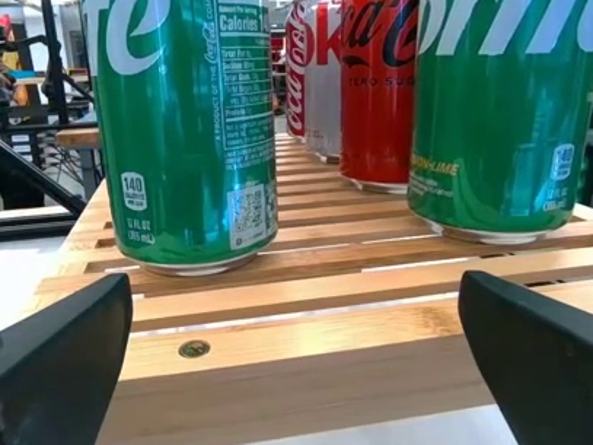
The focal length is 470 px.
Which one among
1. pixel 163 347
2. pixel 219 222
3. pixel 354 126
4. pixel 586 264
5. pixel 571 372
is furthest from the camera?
pixel 354 126

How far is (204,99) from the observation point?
15.0cm

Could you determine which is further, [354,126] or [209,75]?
[354,126]

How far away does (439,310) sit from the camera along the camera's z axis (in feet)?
0.496

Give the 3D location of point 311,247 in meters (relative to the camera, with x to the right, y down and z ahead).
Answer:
(0.006, 0.011, 0.211)

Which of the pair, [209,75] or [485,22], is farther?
[485,22]

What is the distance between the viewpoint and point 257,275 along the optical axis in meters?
0.180

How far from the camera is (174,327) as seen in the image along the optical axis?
151 mm

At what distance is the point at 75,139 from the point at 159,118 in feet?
6.569

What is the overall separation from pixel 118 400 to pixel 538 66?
0.174 meters

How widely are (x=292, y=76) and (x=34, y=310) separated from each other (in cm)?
33.0

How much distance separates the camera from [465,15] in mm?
174

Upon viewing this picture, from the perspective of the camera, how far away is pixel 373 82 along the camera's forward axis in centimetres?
25.6

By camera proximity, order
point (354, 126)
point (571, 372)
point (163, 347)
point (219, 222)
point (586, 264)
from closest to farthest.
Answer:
point (571, 372) < point (163, 347) < point (219, 222) < point (586, 264) < point (354, 126)

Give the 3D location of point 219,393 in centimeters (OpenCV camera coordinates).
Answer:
(-2.1, 4.6, 12.6)

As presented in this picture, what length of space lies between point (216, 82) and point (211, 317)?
76 millimetres

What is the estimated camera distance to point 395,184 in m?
0.279

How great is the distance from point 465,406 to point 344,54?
194mm

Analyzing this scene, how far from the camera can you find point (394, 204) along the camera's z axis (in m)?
0.262

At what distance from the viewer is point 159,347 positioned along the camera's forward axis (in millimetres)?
134

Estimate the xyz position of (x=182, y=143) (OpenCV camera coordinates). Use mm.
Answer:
(-37, -26, 151)

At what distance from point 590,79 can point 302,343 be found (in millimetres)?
146

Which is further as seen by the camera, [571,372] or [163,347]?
[163,347]
